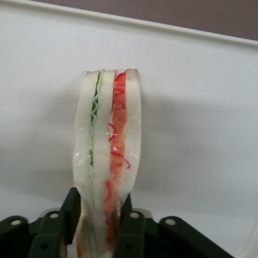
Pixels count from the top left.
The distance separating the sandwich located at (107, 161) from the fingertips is 1.7 in.
